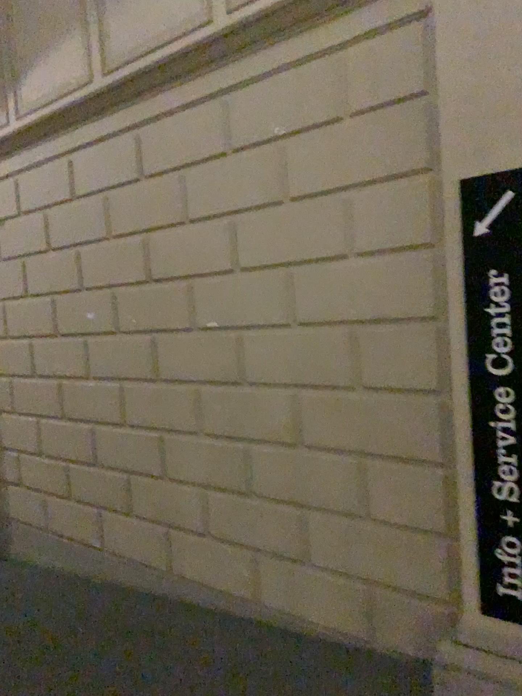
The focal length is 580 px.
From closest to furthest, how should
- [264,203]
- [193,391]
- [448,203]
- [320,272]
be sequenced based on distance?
[448,203] < [320,272] < [264,203] < [193,391]

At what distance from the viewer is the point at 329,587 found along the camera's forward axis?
2.63 m

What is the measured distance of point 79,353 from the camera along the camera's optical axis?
12.3 feet

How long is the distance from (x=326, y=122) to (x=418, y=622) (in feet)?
6.90

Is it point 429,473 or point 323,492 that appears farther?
point 323,492

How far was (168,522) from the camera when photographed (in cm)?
332

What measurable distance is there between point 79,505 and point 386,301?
2671 mm

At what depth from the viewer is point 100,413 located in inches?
144

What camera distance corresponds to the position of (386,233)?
231cm

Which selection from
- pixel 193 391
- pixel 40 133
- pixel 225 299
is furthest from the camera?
pixel 40 133

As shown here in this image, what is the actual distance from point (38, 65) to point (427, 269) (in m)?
3.09

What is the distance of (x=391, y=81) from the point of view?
225 cm

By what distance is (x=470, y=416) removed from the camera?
6.57ft

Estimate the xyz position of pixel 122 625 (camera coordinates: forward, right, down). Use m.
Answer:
(3.11, -0.74, 1.54)

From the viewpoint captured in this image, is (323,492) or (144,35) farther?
(144,35)

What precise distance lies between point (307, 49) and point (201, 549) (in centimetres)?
254

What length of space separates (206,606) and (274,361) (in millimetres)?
1458

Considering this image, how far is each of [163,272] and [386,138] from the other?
4.68 ft

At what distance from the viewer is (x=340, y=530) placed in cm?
256

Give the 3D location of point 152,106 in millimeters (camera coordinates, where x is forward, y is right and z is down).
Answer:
(3137, -584, -1273)

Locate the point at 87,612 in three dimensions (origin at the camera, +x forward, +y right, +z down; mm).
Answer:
(3357, -1005, 1578)

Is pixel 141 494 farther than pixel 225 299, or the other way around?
pixel 141 494

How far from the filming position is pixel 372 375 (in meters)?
2.40
